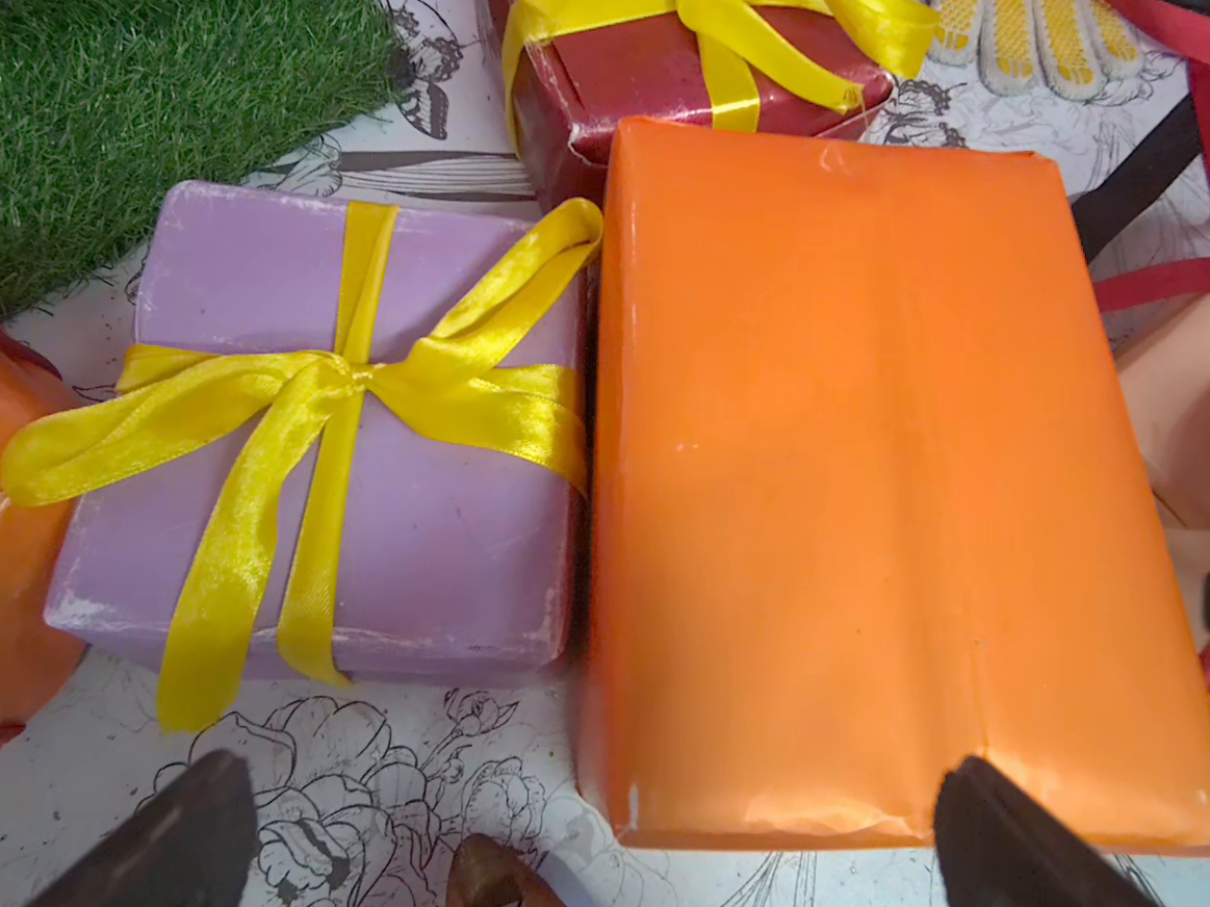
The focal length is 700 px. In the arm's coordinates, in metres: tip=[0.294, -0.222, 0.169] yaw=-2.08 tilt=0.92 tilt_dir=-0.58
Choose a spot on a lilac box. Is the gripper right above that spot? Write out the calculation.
Lilac box: pixel (466, 543)
Spot straight below the gripper: (553, 774)
Offset right in the image: about -0.028 m
Offset up in the image: about 0.053 m
Image right, in the arm's axes = (cos(yaw), sin(yaw)) = (cos(-2.08), sin(-2.08)) = (-0.487, -0.873)
Image up, in the arm's axes = (-sin(yaw), cos(yaw)) = (0.873, -0.487)
Move = offset right * image right + offset up * image up = -0.028 * (-0.487, -0.873) + 0.053 * (0.873, -0.487) = (0.060, -0.001) m
New position = tip + move = (0.294, -0.222) + (0.060, -0.001) = (0.354, -0.223) m
Length of the move = sqrt(0.060^2 + (-0.001)^2) = 0.060 m
Lined up (within 0.02 m)? 0.060 >= 0.02, so no
